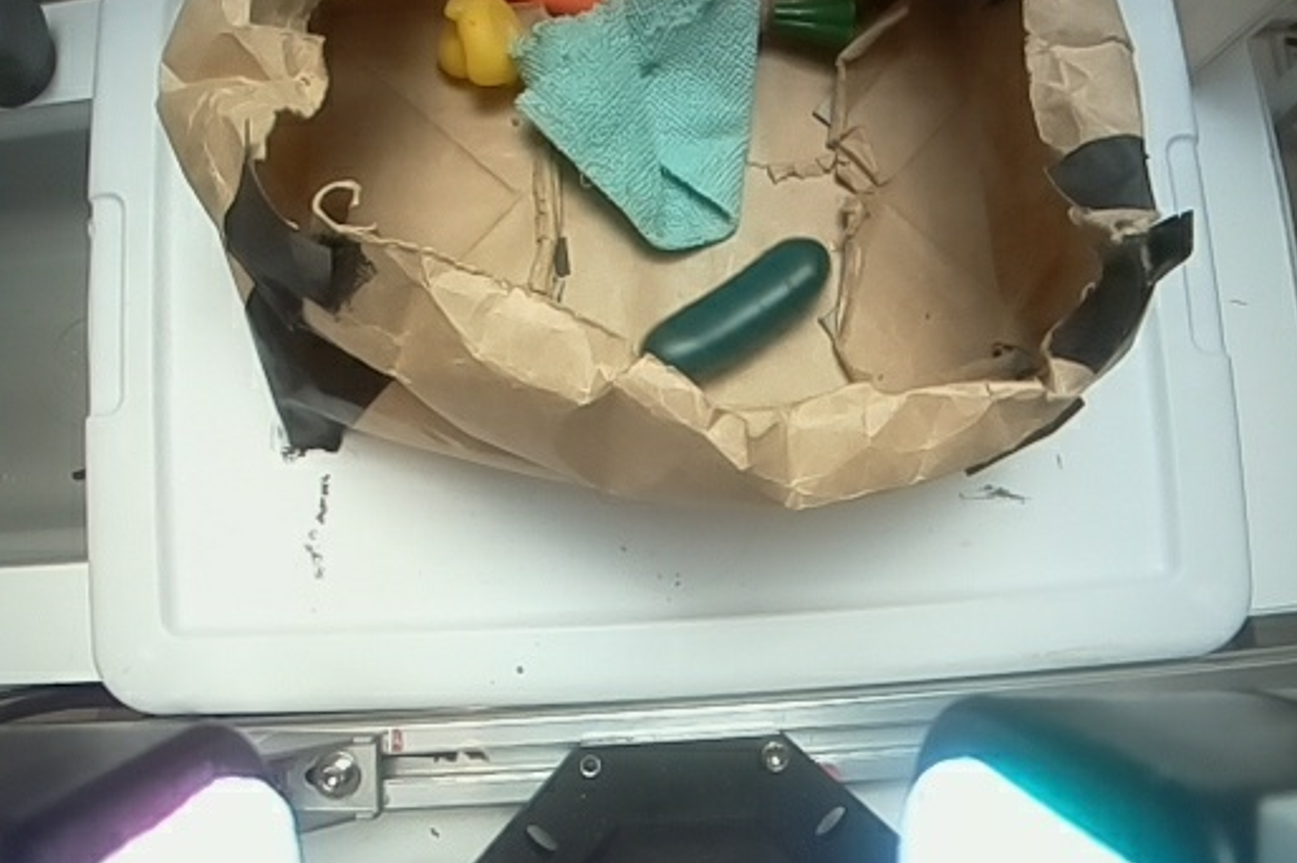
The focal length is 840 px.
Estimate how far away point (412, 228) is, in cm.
29.0
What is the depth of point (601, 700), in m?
0.28
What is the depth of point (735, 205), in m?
0.28
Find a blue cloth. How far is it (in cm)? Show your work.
Position in the image: (642, 84)
Edge pixels: (522, 95), (751, 111)
Size in pixels = √((751 − 522)² + (111 − 95)²) = 230 px
Actual size ≈ 7.7 cm
Depth = focal length × actual size / size in pixels = 840 × 7.7 / 230 = 28.1 cm
